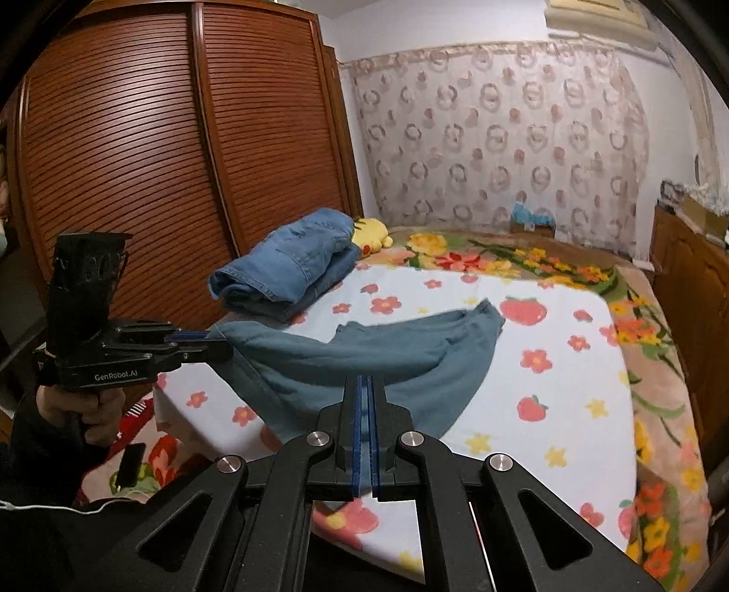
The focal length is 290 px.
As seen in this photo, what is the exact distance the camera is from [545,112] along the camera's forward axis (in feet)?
4.662

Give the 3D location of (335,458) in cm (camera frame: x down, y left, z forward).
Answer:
(4.5, 0.8, 7.3)

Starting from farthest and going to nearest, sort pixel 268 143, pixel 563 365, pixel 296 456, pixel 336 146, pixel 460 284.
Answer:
pixel 336 146 → pixel 268 143 → pixel 460 284 → pixel 563 365 → pixel 296 456

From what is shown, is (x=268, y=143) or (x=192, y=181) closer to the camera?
(x=192, y=181)

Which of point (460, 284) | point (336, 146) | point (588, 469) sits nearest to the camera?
point (588, 469)

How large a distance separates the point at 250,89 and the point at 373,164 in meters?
1.602

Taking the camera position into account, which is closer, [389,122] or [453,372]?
[453,372]

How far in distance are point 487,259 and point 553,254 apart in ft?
1.163

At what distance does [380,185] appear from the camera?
7.997 feet

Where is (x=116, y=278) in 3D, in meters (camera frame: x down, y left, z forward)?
(-0.018, 0.210, 0.184)

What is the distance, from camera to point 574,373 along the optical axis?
10.90 inches

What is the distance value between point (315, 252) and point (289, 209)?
0.789m

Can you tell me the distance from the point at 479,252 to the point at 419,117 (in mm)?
1305

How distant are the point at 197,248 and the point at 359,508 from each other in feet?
3.131

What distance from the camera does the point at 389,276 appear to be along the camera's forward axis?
0.578 m

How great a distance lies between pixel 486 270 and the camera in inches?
47.57

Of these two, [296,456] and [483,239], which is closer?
[296,456]

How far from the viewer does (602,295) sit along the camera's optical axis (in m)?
0.890

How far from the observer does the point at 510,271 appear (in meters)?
1.166

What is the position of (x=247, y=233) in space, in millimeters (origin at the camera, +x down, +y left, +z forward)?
(-239, 441, 1041)

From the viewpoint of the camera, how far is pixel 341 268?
0.589 m

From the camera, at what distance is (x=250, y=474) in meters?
0.064

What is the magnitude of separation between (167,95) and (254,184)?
1.671ft
